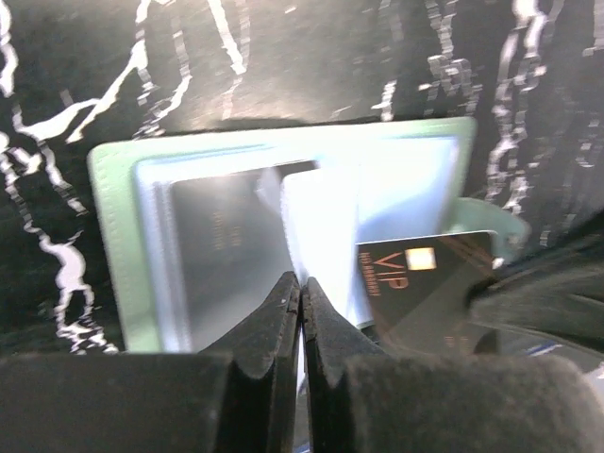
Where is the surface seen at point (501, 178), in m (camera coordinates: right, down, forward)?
(0.109, -0.026, 0.220)

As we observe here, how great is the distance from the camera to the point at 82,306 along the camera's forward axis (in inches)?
5.84

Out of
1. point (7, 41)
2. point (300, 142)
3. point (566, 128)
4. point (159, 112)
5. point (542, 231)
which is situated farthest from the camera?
point (542, 231)

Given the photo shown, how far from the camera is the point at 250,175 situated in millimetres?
155

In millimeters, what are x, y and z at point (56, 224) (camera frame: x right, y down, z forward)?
(-80, -1, 133)

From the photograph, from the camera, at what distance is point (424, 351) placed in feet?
0.609

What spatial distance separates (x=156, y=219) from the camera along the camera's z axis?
0.482ft

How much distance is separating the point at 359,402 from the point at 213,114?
4.97 inches

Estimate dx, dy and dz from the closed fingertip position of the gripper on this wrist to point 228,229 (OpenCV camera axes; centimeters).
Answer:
(-2.8, -1.8, 1.2)

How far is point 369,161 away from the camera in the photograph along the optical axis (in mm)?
175

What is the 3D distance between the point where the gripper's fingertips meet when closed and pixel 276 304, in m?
0.043

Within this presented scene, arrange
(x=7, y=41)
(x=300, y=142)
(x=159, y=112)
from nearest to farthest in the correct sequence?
(x=7, y=41), (x=159, y=112), (x=300, y=142)

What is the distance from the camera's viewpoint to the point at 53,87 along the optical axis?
118 mm

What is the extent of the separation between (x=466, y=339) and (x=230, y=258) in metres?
0.108

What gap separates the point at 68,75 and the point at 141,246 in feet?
0.197

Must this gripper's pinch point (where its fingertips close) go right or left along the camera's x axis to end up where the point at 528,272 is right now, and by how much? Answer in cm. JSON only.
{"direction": "right", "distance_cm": 8.6}

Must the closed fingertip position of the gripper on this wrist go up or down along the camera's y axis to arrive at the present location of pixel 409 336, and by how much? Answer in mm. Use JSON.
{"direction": "down", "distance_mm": 31}

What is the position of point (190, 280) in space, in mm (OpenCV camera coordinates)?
(-45, 22, 163)

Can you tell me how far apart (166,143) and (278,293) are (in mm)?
64

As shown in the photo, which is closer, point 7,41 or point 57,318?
point 7,41

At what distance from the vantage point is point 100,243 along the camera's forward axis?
0.466 ft

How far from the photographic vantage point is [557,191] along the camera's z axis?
0.248 metres

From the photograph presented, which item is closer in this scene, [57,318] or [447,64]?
[57,318]

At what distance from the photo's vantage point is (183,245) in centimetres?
15.6

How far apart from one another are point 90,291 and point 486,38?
192mm

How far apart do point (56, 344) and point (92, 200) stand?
0.059m
